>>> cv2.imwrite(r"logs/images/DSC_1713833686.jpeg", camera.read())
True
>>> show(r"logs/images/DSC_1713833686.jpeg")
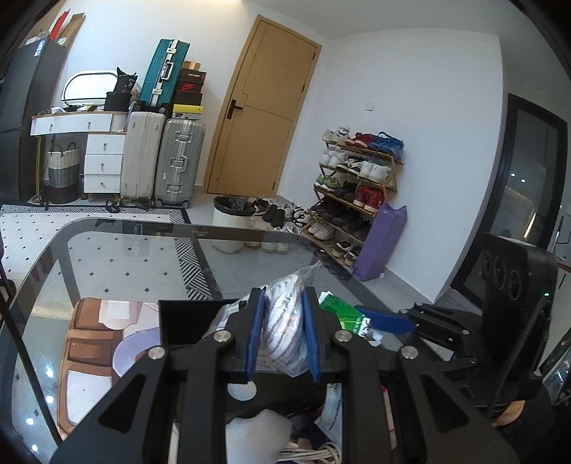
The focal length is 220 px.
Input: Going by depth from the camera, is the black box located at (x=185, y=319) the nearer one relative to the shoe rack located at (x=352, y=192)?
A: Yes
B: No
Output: A
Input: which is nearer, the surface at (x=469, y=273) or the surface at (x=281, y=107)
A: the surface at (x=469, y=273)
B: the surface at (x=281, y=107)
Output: A
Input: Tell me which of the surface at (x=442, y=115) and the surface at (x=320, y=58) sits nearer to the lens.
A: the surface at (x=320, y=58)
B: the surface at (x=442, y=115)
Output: B
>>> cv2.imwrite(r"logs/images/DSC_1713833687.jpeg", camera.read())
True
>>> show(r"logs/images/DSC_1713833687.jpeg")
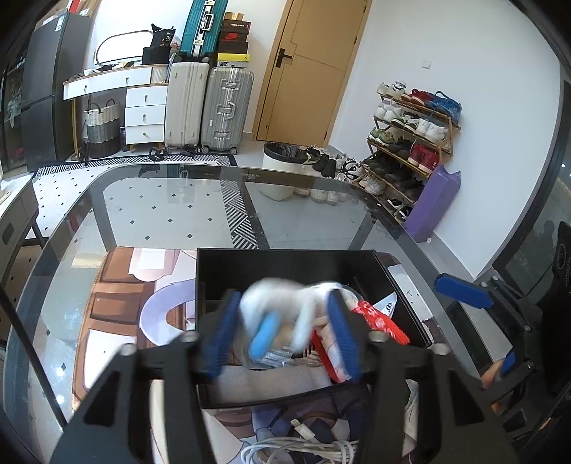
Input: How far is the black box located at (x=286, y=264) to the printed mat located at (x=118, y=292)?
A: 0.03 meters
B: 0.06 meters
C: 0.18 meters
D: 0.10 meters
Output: C
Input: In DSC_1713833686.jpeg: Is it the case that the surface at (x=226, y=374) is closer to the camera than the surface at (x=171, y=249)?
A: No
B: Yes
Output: B
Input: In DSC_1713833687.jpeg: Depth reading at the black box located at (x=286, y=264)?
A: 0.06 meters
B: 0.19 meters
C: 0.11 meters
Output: B
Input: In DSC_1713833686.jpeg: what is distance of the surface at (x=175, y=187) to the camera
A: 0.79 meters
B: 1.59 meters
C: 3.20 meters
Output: B
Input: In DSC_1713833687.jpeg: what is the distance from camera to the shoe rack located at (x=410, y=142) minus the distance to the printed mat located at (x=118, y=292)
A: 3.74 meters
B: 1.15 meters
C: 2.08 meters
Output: B
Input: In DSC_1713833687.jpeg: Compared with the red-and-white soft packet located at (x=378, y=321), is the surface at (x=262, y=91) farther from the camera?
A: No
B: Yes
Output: B
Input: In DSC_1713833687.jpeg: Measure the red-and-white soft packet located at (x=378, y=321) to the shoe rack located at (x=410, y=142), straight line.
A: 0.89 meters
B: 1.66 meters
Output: B
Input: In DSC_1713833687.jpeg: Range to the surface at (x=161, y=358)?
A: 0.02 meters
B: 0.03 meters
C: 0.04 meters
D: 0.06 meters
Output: D
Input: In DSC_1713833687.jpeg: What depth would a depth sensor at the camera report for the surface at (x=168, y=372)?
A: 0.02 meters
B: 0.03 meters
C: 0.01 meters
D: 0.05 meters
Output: D
